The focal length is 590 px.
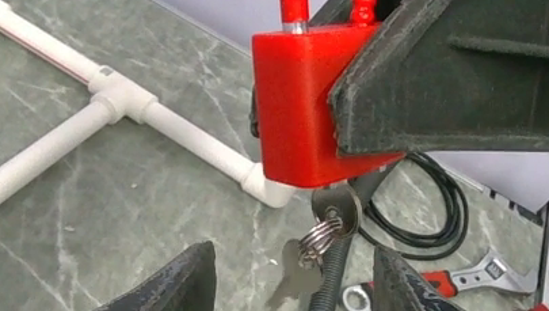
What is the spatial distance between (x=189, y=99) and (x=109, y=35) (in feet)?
0.42

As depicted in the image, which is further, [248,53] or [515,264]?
[248,53]

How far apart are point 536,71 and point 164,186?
479mm

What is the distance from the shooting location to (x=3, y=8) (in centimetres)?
64.7

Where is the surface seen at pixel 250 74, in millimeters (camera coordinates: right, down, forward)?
(-29, -102, 751)

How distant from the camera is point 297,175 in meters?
0.12

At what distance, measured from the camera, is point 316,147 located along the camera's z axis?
11.4 centimetres

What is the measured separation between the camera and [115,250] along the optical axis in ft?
1.73

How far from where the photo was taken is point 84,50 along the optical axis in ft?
2.25

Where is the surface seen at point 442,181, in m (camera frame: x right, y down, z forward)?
(0.210, 0.032, 0.717)

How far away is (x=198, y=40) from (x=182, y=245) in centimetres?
31.2

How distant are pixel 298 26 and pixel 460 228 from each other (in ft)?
2.00

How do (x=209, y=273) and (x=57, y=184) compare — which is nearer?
(x=209, y=273)

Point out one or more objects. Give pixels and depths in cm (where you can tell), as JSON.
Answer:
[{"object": "key", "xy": [334, 213]}, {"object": "red lock", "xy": [297, 105], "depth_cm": 11.3}]

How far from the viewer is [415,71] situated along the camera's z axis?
4.84 inches

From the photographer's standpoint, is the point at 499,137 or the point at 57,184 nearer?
the point at 499,137

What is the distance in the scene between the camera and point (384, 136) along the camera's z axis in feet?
0.39

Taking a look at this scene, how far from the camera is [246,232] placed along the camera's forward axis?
1.911 feet
